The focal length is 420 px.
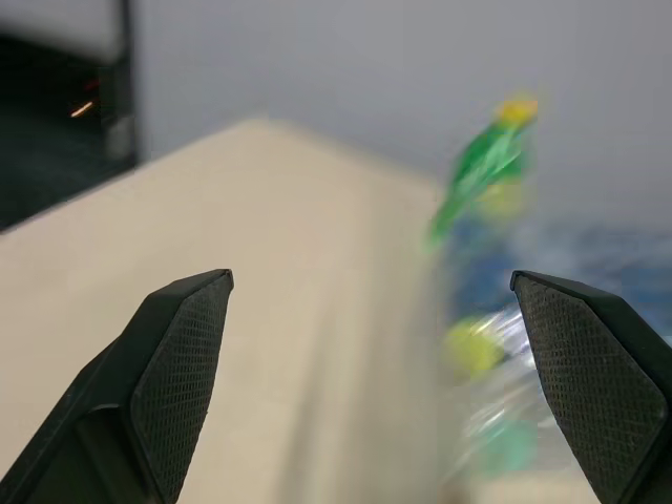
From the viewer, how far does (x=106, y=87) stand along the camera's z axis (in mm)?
835

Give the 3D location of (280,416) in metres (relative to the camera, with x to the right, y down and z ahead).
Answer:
(-0.031, 0.093, 0.240)

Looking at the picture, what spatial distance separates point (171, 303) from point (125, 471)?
27 millimetres

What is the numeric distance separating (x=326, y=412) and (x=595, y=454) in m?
0.195

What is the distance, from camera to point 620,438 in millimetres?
66

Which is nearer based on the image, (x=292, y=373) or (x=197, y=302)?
(x=197, y=302)

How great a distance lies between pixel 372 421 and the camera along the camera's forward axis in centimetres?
25.1

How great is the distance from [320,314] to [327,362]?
0.046 metres

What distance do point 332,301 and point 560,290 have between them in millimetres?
251

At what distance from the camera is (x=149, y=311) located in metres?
0.073

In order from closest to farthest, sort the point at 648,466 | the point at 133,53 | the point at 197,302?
the point at 648,466 → the point at 197,302 → the point at 133,53

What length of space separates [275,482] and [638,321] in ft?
0.628

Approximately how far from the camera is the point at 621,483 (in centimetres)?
6.5

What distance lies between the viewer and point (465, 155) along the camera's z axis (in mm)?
377

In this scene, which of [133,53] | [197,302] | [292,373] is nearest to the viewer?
[197,302]

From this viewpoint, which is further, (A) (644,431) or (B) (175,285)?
(B) (175,285)

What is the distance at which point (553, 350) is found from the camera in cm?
8.6

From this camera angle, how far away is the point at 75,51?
0.807 m

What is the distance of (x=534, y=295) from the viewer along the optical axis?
96mm

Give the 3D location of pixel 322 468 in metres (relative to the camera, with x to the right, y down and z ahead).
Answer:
(-0.006, 0.114, 0.221)

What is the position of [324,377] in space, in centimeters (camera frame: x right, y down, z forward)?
(-0.6, 7.9, 27.0)

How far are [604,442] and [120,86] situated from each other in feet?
3.183
